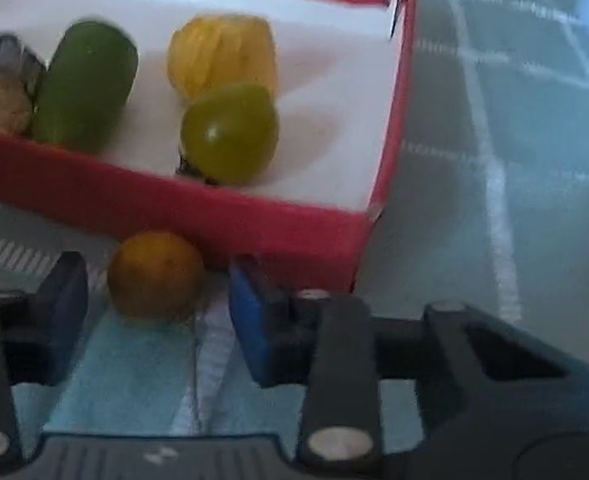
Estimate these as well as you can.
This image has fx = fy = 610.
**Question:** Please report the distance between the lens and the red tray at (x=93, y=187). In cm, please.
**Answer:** approx. 17.3cm

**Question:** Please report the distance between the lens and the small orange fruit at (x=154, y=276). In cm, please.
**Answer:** approx. 15.0cm

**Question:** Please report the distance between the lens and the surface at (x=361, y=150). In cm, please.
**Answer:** approx. 24.5cm

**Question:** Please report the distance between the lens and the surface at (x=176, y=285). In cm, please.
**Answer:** approx. 15.4cm

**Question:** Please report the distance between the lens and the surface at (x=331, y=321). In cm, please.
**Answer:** approx. 9.4cm

